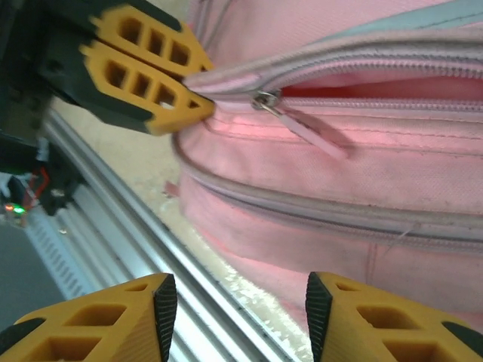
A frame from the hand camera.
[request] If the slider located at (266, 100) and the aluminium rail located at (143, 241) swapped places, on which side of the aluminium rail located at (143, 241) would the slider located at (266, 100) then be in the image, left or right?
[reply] Left
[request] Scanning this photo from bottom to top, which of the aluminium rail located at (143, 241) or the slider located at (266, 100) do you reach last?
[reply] The slider
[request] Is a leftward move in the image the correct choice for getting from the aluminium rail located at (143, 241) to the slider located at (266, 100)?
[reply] No
